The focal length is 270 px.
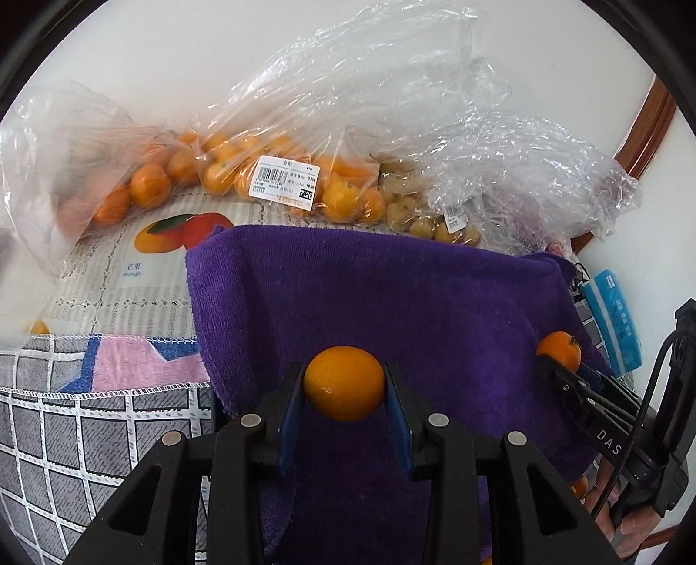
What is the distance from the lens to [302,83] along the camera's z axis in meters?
0.15

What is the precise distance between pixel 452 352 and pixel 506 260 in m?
0.11

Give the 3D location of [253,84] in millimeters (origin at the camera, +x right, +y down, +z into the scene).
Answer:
(-72, -175, 153)

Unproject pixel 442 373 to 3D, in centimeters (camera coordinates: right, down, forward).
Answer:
(6.5, 4.7, 16.4)

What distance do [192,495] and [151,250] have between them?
172 millimetres

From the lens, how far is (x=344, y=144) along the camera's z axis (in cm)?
19.6

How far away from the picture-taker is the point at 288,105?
167 millimetres

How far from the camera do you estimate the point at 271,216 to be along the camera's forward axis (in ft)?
0.67

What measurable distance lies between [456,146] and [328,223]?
0.464 ft

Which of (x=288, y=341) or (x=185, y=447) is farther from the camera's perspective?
(x=288, y=341)

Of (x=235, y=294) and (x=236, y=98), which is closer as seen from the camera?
(x=235, y=294)

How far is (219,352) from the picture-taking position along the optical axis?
4.11 inches

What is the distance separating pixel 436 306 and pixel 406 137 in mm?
157

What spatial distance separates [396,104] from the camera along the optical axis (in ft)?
0.61

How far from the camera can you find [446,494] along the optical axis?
4.6 cm

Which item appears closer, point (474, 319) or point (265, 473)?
point (265, 473)

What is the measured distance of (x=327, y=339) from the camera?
0.512ft

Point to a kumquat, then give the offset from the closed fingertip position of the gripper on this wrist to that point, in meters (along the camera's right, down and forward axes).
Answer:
(343, 383), offset (0.000, -0.005, -0.033)
